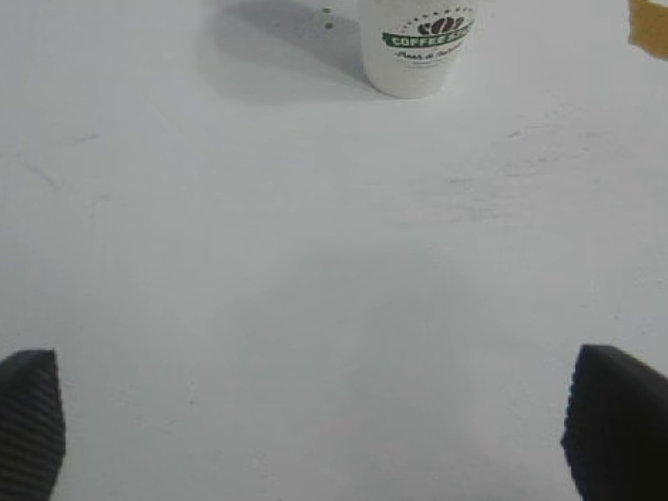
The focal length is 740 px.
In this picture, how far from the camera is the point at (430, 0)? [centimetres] 35.6
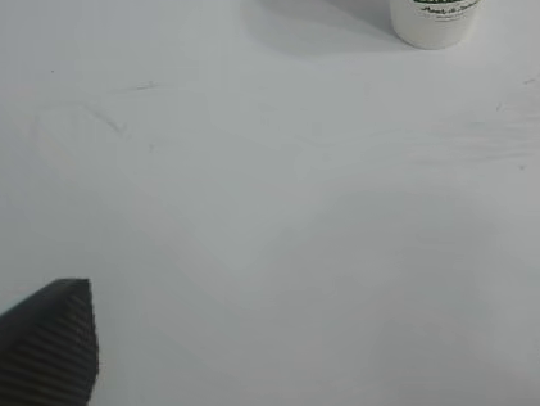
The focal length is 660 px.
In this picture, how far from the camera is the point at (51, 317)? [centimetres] 10.9
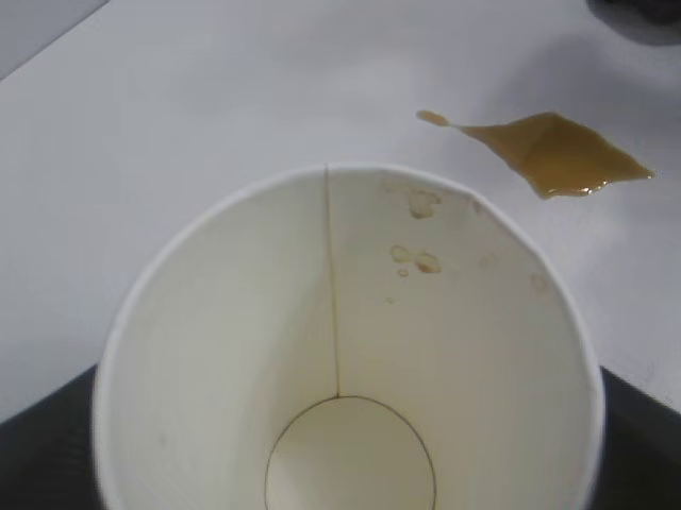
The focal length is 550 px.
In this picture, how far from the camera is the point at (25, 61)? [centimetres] 30.0
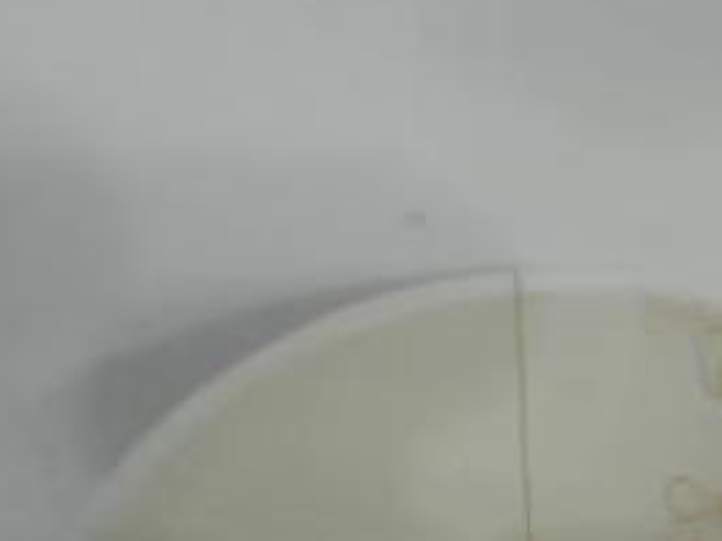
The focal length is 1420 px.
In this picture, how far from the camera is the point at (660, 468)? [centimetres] 11.4
